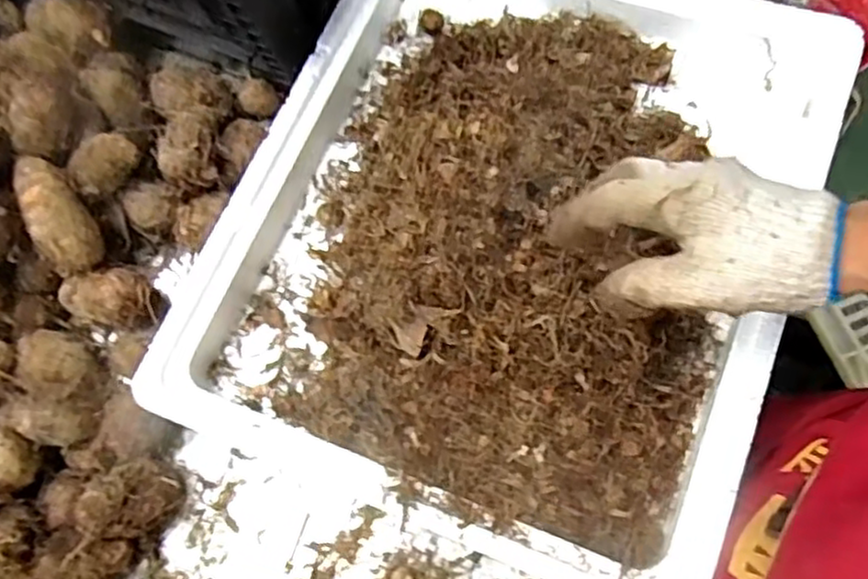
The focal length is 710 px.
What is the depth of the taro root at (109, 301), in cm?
51.6
